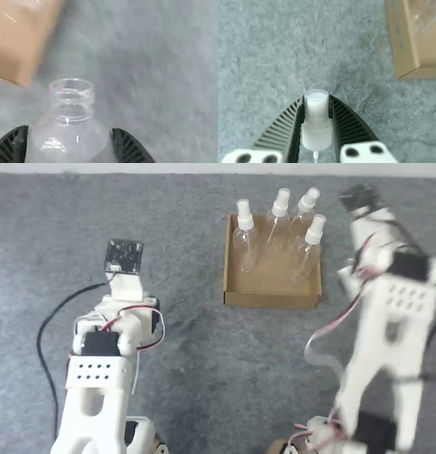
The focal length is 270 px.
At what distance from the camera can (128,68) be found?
279 mm

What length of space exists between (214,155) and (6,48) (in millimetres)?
256

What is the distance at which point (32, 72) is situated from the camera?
24.7 cm

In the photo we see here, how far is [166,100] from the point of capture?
29.5cm

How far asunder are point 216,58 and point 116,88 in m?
0.12

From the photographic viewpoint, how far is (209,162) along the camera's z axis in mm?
316

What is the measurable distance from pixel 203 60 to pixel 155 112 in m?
0.08

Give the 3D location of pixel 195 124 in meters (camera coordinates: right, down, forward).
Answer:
(0.095, 0.048, 0.308)

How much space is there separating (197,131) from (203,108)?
2.7cm

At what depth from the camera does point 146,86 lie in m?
0.29

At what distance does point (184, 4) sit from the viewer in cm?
30.5

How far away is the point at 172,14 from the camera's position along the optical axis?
0.980ft

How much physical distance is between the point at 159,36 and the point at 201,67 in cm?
6.0

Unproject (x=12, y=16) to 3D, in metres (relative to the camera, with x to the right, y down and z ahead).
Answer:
(-0.089, -0.060, 0.244)

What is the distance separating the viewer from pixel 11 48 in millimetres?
243

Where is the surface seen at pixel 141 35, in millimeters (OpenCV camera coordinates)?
(33, -47, 285)

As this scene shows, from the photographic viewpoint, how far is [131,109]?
11.07 inches

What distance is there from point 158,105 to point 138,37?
0.249 ft
